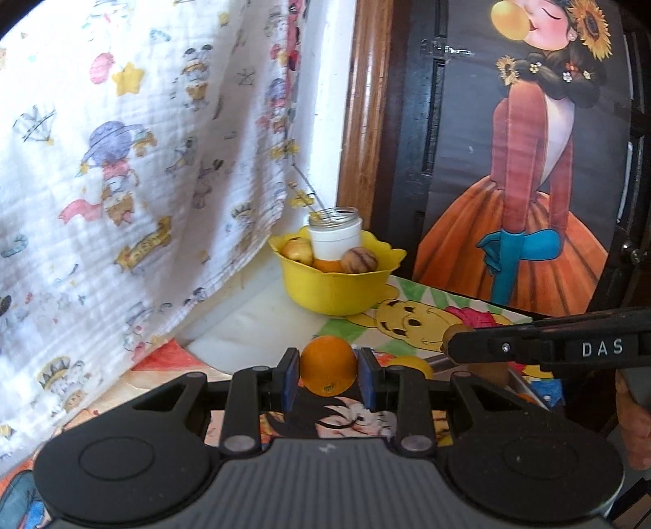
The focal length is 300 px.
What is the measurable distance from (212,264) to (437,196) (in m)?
0.605

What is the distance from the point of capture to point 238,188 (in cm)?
37.0

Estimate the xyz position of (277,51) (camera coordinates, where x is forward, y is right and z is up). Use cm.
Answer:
(34.3, -7.5, 33.6)

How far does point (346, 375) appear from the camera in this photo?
0.151 metres

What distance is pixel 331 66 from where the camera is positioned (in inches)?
19.65

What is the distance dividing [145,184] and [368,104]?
44.8 cm

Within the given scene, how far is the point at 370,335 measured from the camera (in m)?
0.451

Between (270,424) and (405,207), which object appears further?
(405,207)

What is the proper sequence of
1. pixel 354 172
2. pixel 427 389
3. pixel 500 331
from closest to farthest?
pixel 427 389 → pixel 500 331 → pixel 354 172

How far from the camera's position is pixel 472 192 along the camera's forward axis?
0.699 metres

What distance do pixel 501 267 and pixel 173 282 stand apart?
78.9 centimetres

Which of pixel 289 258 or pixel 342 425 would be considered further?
pixel 289 258

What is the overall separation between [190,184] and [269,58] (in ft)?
0.777

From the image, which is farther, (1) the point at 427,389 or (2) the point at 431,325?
(2) the point at 431,325

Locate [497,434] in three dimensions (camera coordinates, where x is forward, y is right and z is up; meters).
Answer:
(0.056, 0.039, -0.036)

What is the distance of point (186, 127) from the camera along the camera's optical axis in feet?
0.758

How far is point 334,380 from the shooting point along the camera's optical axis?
150 mm

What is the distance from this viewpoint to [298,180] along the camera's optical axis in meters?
0.497

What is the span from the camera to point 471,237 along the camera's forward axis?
74.4 centimetres

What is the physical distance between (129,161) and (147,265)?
9.7 centimetres

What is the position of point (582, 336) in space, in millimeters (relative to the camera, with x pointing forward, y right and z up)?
(91, 106, -23)

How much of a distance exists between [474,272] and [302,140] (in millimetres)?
571

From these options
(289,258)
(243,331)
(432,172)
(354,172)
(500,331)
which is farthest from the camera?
(432,172)
